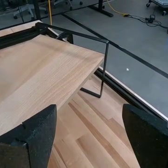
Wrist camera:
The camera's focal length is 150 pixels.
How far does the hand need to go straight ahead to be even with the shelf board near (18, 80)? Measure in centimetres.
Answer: 17.5 cm.
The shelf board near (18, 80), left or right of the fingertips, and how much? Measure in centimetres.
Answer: Left: 12.4 cm.
